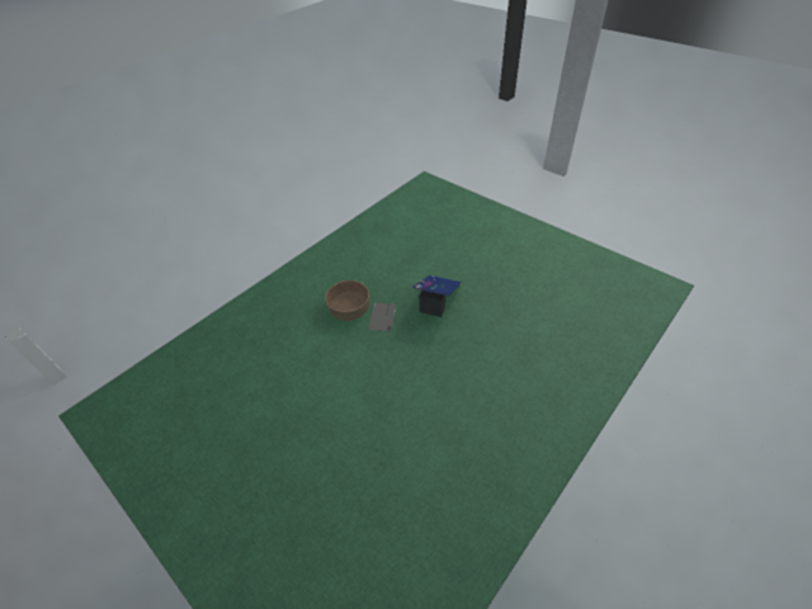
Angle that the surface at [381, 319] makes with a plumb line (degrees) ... 90
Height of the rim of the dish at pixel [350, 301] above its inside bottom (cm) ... 3
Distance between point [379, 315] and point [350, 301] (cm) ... 9
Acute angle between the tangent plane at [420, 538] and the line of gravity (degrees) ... 90
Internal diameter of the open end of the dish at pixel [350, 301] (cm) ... 10
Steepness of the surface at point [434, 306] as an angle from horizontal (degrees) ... 89
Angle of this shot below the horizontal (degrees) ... 47
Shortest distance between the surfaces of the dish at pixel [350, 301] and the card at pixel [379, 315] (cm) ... 1
